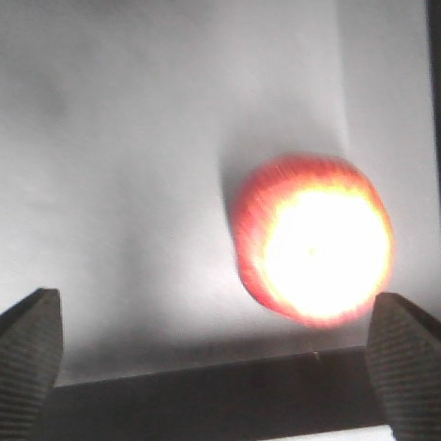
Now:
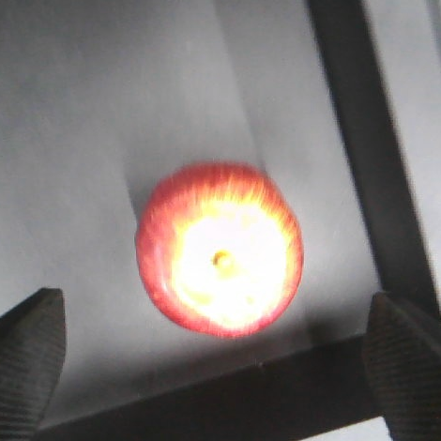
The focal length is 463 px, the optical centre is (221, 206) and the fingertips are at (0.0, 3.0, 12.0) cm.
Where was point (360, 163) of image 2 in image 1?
out of view
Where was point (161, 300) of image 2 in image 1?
[252, 278]
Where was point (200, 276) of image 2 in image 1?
[292, 261]
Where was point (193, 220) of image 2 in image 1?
[296, 206]
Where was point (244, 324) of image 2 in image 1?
[327, 314]
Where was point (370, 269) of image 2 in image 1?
[439, 279]
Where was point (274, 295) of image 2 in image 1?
[363, 292]
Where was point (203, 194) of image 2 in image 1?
[309, 183]
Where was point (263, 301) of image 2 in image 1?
[350, 296]
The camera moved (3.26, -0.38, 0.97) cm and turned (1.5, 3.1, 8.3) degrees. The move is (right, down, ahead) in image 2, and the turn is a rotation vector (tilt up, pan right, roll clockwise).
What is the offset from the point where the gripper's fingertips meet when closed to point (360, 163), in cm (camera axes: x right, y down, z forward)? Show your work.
Same point in image 1: out of view, so can't triangulate
Depth ~ 24.1 cm
Right of the camera = (x - centre x) * depth / focal length = (360 - 221) * 24.1 / 463 = 7.2 cm
Down from the camera = (y - centre y) * depth / focal length = (163 - 206) * 24.1 / 463 = -2.2 cm
Offset = (right, down, depth) - fingertips = (7.2, -2.2, 24.1) - (0.0, 3.0, 12.0) = (7.2, -5.2, 12.1) cm
Between the fingers? no
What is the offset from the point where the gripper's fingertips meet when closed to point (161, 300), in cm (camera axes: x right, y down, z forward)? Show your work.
Same point in image 1: (252, 278)
Lens distortion: small
Corrected for the turn = (252, 278) rotated by (-1.5, -3.1, -8.3) degrees = (238, 287)
Shift in x = 238 - 161 = 77 px
Pixels from centre = 238 - 221 = 17 px
Depth = (focal length * move right - pixels from centre * move ahead) / shift = (463 * 3.26 - 17 * 0.97) / 77 = (1509.38 - 16.49) / 77 = 1492.89 / 77 = 19.4 cm
Right of the camera = (x - centre x) * depth / focal length = (161 - 221) * 19.4 / 463 = -2.5 cm
Down from the camera = (y - centre y) * depth / focal length = (300 - 206) * 19.4 / 463 = 3.9 cm
Offset = (right, down, depth) - fingertips = (-2.5, 3.9, 19.4) - (0.0, 3.0, 12.0) = (-2.5, 0.9, 7.4) cm
Between the fingers? no
